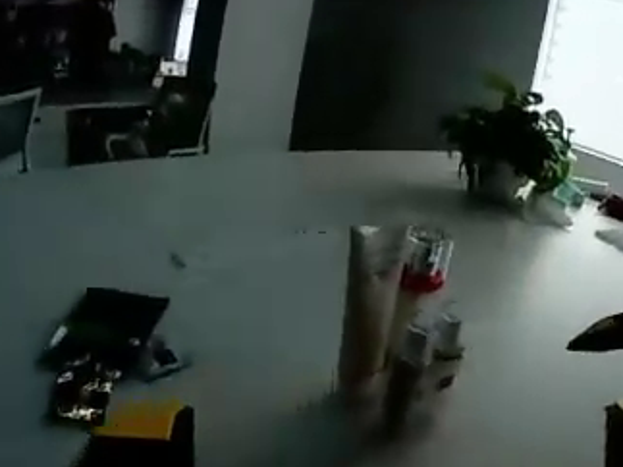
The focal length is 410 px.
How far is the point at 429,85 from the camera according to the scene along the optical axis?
9.387 feet

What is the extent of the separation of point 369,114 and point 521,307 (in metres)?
3.013

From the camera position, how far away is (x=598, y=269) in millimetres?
711

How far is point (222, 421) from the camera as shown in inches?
13.01

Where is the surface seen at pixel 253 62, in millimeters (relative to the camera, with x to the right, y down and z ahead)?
(-472, -1240, 2813)

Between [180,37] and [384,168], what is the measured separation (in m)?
4.410

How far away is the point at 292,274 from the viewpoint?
586 millimetres

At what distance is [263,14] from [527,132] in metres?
2.380

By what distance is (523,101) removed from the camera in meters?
1.029

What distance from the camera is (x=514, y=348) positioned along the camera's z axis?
45.8 cm

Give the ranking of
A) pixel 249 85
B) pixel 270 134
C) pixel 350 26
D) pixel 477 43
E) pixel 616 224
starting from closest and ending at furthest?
pixel 616 224
pixel 477 43
pixel 249 85
pixel 270 134
pixel 350 26

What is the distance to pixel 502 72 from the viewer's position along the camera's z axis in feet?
7.819

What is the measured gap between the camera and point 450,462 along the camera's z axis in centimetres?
29.9

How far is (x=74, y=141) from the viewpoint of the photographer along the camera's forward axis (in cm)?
209.3

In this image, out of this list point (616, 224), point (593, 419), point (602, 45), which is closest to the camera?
point (593, 419)

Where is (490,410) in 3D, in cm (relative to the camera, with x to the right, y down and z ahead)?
(17.4, 18.3, 35.7)

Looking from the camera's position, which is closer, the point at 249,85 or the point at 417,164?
the point at 417,164

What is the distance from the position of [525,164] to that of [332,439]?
3.001 ft

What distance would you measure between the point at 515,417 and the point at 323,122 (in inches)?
143.26

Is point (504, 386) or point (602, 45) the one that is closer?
point (504, 386)

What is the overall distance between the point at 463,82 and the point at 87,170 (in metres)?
2.545

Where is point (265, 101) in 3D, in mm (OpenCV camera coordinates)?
(-383, -998, 3004)
